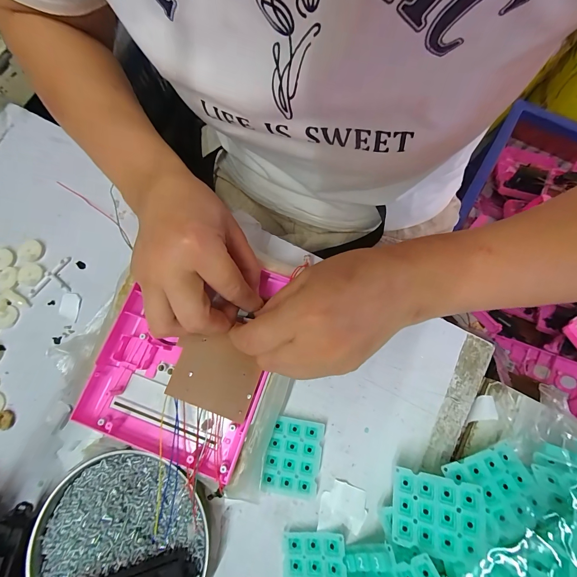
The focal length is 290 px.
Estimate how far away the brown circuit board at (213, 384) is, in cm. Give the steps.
Edge pixels: (178, 341), (261, 374)
Real span ≈ 7.1 cm
Span in pixels = √((261 - 178)² + (374 - 341)²) = 89 px
Depth = focal length · real span / span in pixels = 290 · 7.1 / 89 = 23.1 cm
